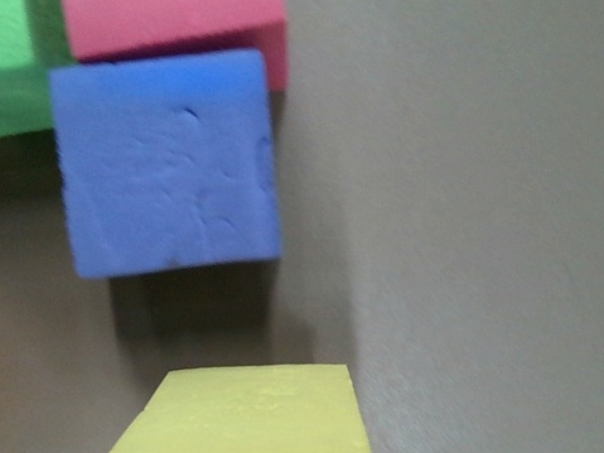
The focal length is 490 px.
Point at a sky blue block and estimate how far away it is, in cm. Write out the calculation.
Location: (165, 153)
Endpoints: (156, 59), (176, 268)
Size in pixels = sqrt((176 - 156)**2 + (268 - 59)**2) = 210 px
Actual size ~ 5.7 cm
Distance = focal length * actual size / size in pixels = 490 * 5.7 / 210 = 13.3 cm
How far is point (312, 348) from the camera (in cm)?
20.0
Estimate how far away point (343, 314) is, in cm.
19.9
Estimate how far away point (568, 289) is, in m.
0.199
